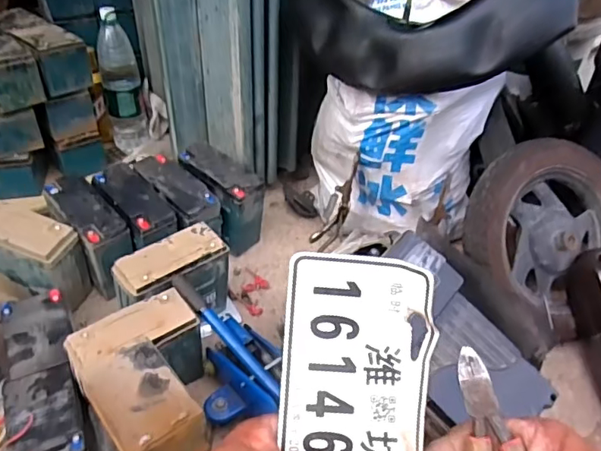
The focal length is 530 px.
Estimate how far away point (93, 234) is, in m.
0.92
